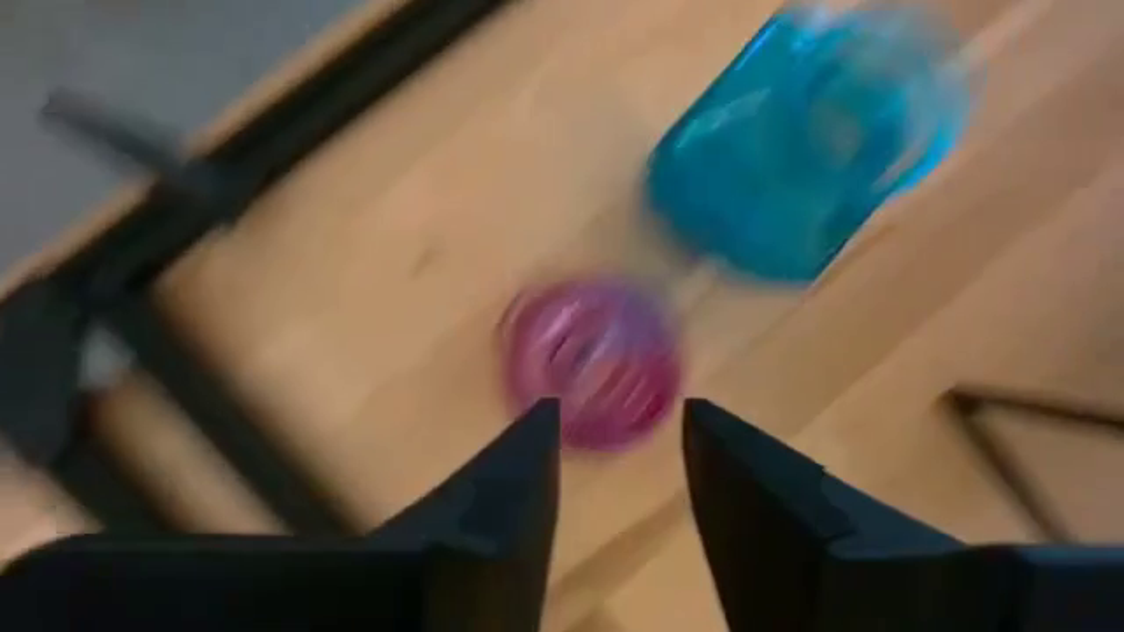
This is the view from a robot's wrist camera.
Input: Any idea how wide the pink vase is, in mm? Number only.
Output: 83
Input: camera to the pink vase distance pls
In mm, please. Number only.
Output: 255
